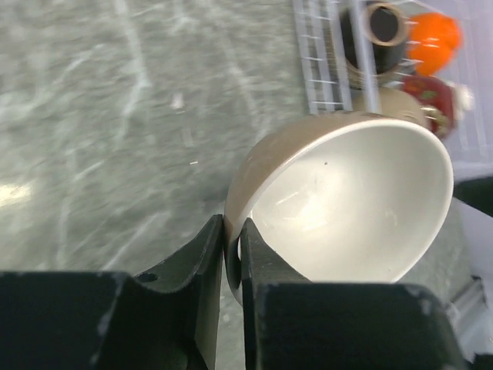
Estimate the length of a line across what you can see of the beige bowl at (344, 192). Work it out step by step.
Physical size ~ 10.8 cm
Opposite edges: (224, 214), (452, 186)
Size in the image = sqrt((452 - 224)**2 + (214 - 186)**2) = 230 px
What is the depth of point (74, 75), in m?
0.259
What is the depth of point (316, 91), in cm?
42.7
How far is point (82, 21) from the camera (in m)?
0.265
